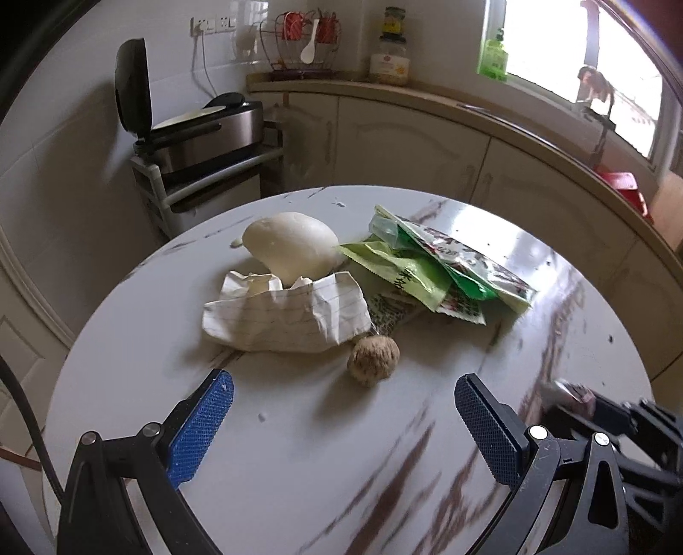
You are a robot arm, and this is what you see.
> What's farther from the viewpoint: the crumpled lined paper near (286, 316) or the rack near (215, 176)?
The rack.
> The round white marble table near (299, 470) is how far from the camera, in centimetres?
11.5 cm.
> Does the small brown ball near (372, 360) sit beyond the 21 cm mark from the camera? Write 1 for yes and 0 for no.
0
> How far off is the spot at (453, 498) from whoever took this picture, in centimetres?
10.5 cm.
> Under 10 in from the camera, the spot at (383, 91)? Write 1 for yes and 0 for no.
0
